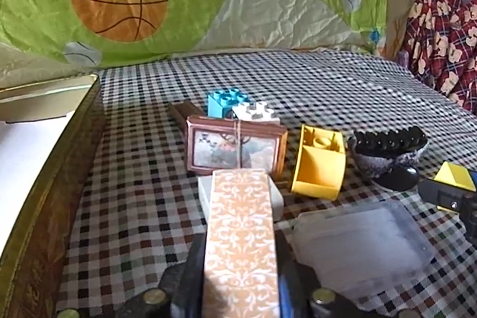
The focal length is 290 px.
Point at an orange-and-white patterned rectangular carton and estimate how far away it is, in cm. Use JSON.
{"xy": [240, 288], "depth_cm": 8.8}
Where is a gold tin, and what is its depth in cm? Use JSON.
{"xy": [22, 296], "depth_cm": 9.1}
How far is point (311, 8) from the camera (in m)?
0.501
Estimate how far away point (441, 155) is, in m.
0.273
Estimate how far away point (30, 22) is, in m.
0.300
